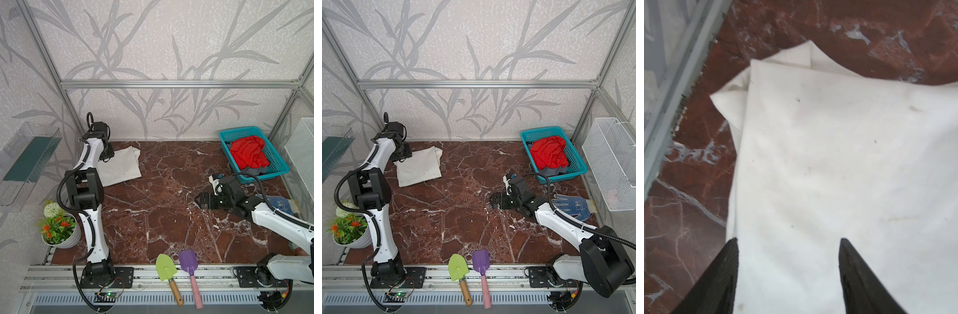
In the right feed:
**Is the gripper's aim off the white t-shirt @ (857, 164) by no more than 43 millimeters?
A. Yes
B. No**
B

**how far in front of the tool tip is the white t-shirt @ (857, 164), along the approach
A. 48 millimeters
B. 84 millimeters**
B

